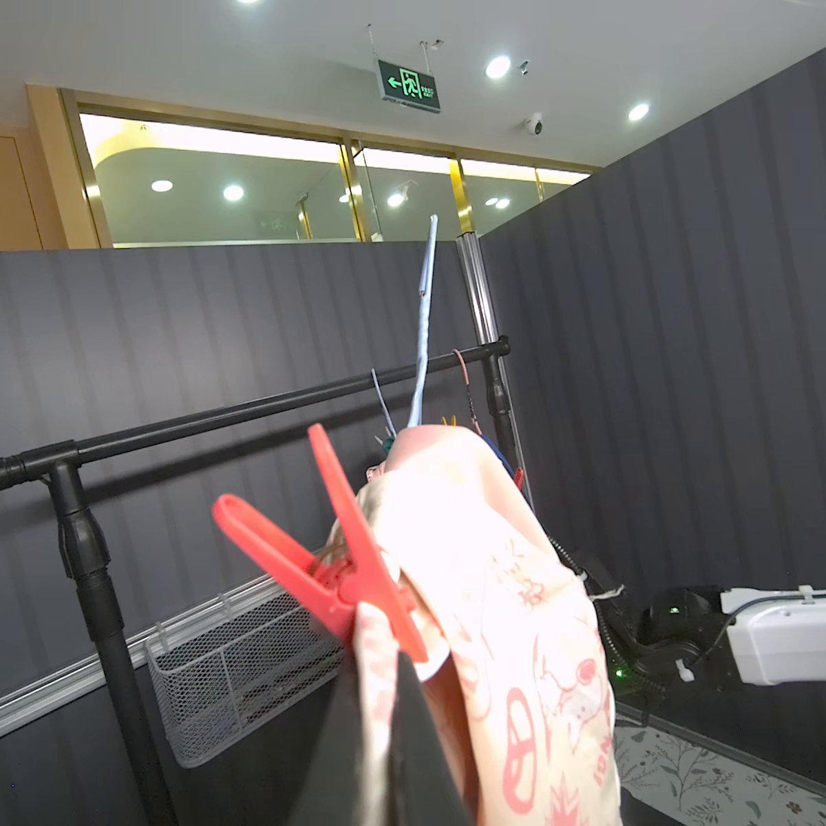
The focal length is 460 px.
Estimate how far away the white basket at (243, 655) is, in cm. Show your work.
Actual size ~ 16.5 cm
Opposite edges: (196, 607), (269, 719)
Size in pixels = sqrt((269 - 196)**2 + (719 - 607)**2) = 134 px
Depth = focal length * actual size / size in pixels = 460 * 16.5 / 134 = 56.6 cm
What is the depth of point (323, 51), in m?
1.989
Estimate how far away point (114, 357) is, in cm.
60.0
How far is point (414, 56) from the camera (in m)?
2.158
